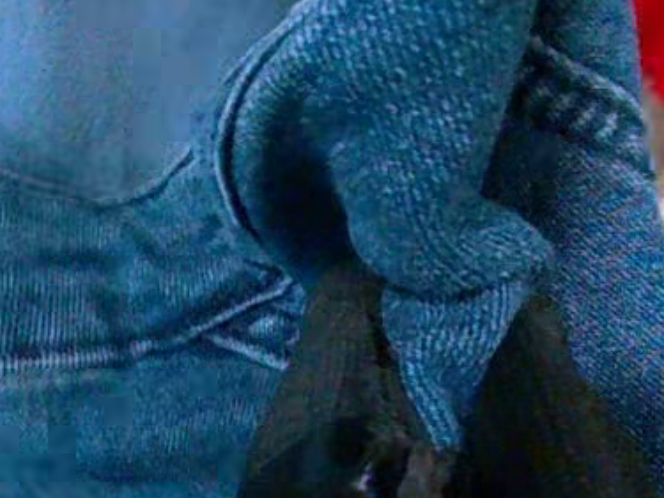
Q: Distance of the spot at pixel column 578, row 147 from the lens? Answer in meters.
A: It's 0.096 m away.
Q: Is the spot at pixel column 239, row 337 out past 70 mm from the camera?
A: yes
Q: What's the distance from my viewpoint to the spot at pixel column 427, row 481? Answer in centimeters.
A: Looks like 6.3 cm.
